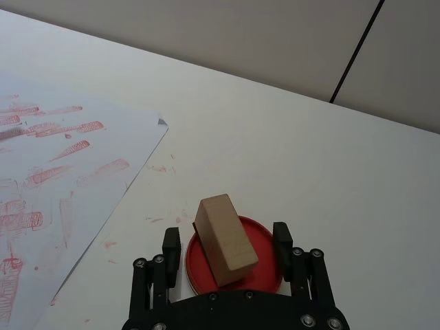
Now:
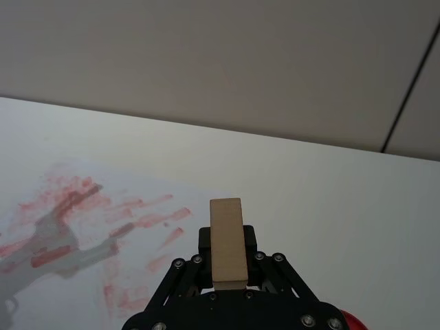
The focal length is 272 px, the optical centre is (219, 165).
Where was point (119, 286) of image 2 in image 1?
out of view
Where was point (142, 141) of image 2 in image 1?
[56, 50]
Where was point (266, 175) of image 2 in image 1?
[202, 101]
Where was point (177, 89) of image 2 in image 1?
out of view
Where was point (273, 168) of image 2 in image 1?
[211, 96]
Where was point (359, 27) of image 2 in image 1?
out of view
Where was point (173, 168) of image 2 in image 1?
[90, 81]
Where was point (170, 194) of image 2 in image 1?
[79, 106]
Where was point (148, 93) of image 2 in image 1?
out of view
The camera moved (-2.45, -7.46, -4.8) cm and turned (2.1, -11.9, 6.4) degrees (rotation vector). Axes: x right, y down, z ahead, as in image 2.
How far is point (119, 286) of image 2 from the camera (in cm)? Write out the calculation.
In image 1: out of view, so can't triangulate
Depth ~ 27.3 cm
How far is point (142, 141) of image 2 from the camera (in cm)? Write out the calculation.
In image 1: (56, 50)
Lens distortion: small
Without the rotation = (56, 50) rotated by (-2.1, 11.9, -6.4) degrees = (117, 86)
Disparity in y = 86 - 141 = -55 px
Pixels from centre = 86 - 165 = -79 px
Depth = (focal length * move down - pixels from centre * move ahead) / disparity = (272 * (-7.46) - (-79) * (-4.8)) / (-55) = (-2029.12 - 379.2) / (-55) = -2408.32 / (-55) = 43.8 cm
